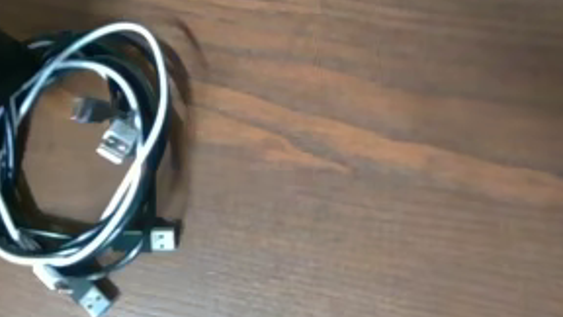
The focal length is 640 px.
Q1. camera to pixel (6, 16) distance pls
[cm]
A1. Roughly 36.3 centimeters.

Q2. Could you tell me how far apart pixel (194, 28) and pixel (6, 16) really are in cm?
A2. approx 11.8 centimeters

Q3. Does pixel (194, 28) fall at a range of less than 20 centimeters from the camera? Reply YES or NO.
A3. NO

